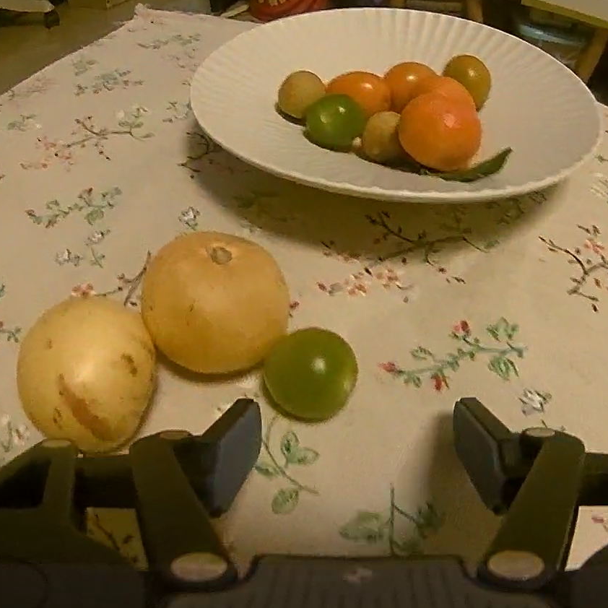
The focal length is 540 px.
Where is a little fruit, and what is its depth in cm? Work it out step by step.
Position in the image: (310, 370)
Endpoints: (289, 415), (331, 331)
Size in pixels = √((331 - 289)² + (415 - 331)²) = 94 px
Real size ≈ 3.0 cm
Distance from the camera = focal length · real size / size in pixels = 540 · 3.0 / 94 = 17.2 cm
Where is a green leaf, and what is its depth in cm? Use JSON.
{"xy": [286, 497], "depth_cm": 15.4}
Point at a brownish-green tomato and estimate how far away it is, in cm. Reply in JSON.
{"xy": [462, 67], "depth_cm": 27.7}
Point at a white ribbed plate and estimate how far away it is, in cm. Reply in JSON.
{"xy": [542, 113], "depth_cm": 26.9}
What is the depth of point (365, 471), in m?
0.159
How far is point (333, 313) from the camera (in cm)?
20.6
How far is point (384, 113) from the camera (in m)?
0.257
